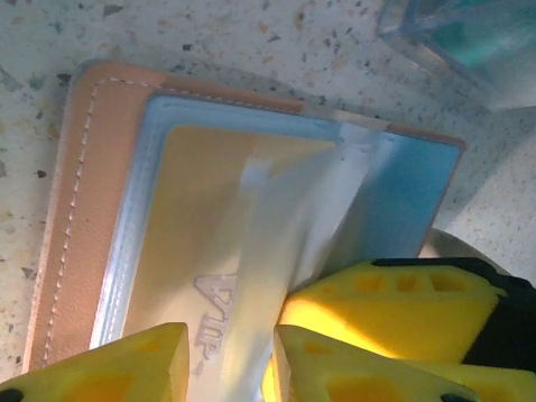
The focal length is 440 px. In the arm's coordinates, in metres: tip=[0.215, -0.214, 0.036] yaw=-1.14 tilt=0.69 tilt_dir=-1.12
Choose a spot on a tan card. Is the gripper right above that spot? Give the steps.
Tan card: pixel (191, 210)
Spot straight below the gripper: (182, 302)
Offset right in the picture: about 0.004 m
Offset up in the picture: about 0.025 m
Picture right, in the arm's axes = (cos(yaw), sin(yaw)) = (cos(-1.14), sin(-1.14)) = (0.418, -0.909)
Picture up, in the arm's axes = (-sin(yaw), cos(yaw)) = (0.909, 0.418)
Move = offset right * picture right + offset up * picture up = 0.004 * (0.418, -0.909) + 0.025 * (0.909, 0.418) = (0.024, 0.007) m
Target = tip + move = (0.215, -0.214) + (0.024, 0.007) = (0.239, -0.207) m
Distance to move = sqrt(0.024^2 + 0.007^2) = 0.025 m
Lined up (within 0.02 m)? 0.025 >= 0.02, so no
